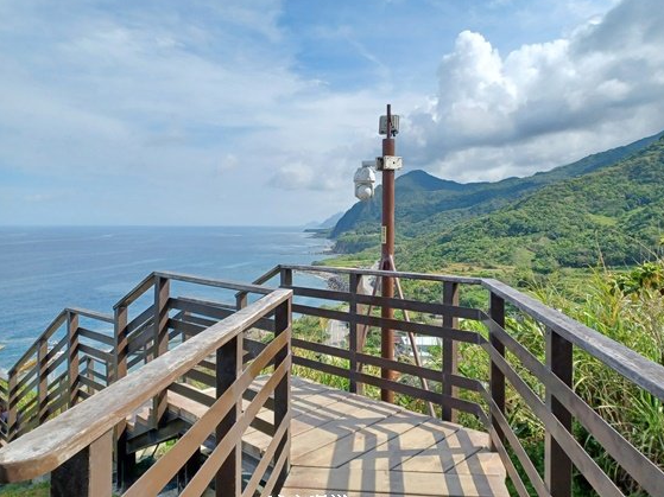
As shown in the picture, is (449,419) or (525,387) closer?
(525,387)

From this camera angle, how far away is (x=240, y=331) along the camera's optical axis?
5.38ft

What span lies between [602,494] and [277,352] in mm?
1441

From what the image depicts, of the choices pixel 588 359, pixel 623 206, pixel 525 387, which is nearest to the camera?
pixel 525 387

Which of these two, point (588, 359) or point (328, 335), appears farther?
point (328, 335)

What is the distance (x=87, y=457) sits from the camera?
0.72 metres

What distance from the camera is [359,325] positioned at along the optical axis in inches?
153

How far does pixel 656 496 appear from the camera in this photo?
857 millimetres

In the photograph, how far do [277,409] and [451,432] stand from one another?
4.51 ft

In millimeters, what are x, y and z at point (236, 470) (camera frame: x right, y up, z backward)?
(-347, -812, -1720)

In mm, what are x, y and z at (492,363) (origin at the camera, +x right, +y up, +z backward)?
(938, -675, -2758)

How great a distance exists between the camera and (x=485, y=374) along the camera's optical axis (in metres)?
4.10

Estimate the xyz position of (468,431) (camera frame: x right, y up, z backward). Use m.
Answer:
(0.93, -1.25, -3.22)

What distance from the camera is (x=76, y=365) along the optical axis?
5.33 metres

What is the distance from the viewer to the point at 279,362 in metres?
2.51

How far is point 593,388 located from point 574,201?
1781 centimetres

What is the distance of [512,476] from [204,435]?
66.5 inches

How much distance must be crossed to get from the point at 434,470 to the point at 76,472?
7.79 feet

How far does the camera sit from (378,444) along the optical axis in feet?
9.93

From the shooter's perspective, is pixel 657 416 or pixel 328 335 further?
pixel 328 335

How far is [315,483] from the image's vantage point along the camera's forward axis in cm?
252

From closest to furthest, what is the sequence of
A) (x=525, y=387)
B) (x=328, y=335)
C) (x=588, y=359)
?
(x=525, y=387) < (x=588, y=359) < (x=328, y=335)

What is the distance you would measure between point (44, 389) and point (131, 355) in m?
2.45
